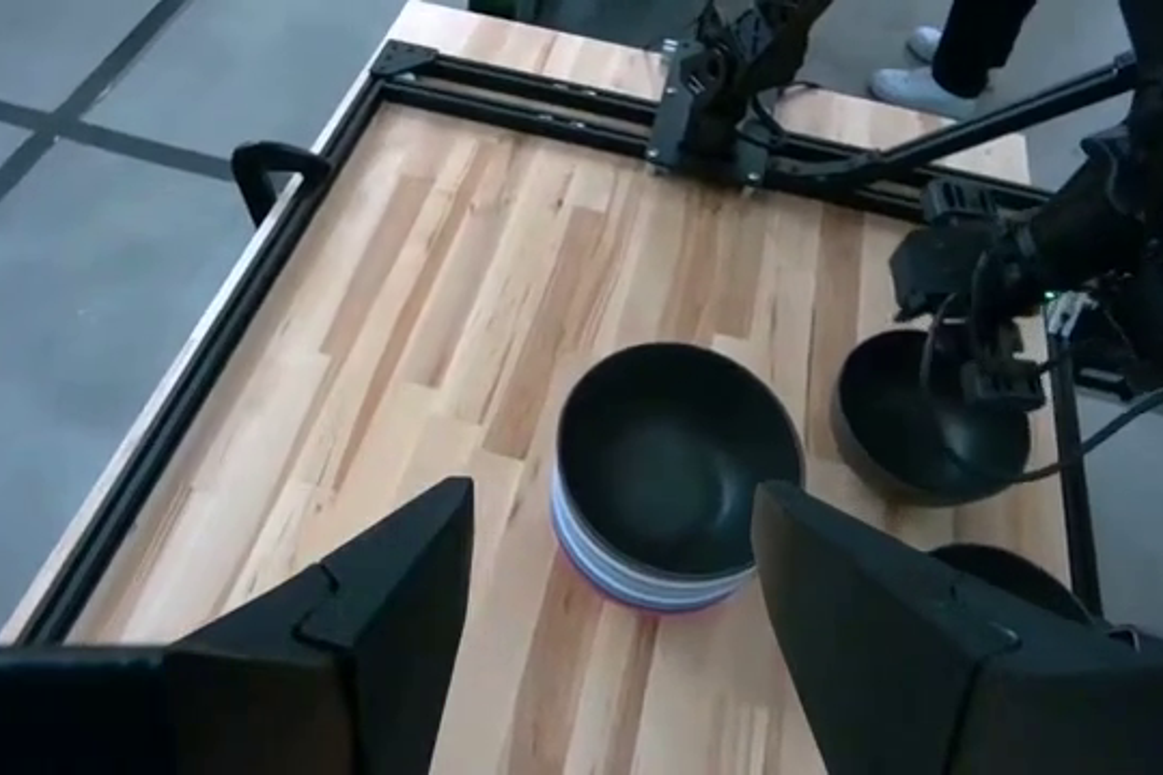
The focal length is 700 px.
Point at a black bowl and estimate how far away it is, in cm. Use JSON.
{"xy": [890, 420], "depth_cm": 58.5}
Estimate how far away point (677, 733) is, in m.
0.487
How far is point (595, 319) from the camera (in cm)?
66.0
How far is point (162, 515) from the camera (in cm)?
53.7
